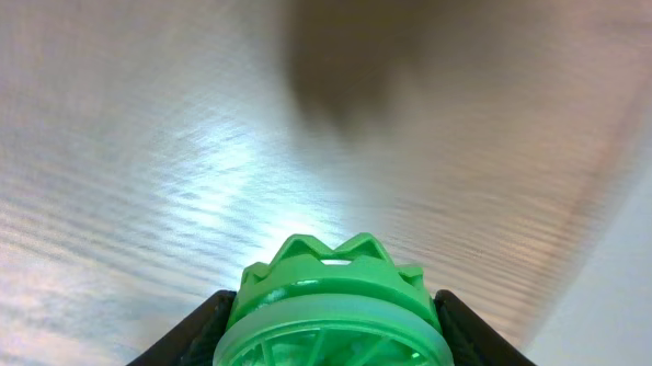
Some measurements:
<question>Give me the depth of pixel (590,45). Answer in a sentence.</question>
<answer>The distance from the camera to pixel (590,45) comes out to 14.7 cm.</answer>
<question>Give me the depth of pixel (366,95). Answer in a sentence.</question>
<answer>The distance from the camera to pixel (366,95) comes out to 15.0 cm.</answer>
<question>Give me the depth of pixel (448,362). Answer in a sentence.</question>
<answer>The distance from the camera to pixel (448,362) comes out to 7.3 cm.</answer>
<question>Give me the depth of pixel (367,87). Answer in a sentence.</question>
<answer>The distance from the camera to pixel (367,87) comes out to 14.8 cm.</answer>
